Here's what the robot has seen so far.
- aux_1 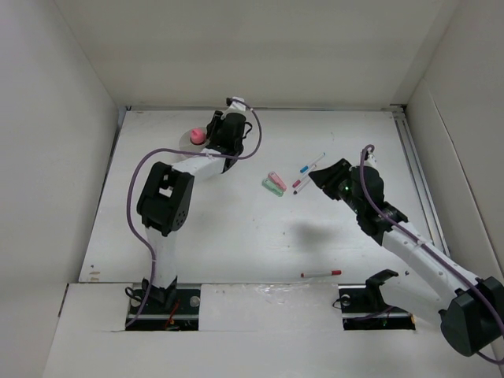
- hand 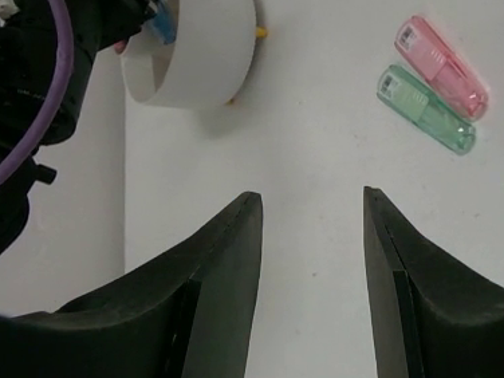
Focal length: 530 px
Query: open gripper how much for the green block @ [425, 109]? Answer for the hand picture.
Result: 2.4 centimeters.
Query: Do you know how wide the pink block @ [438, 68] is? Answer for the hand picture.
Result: 2.6 centimeters.
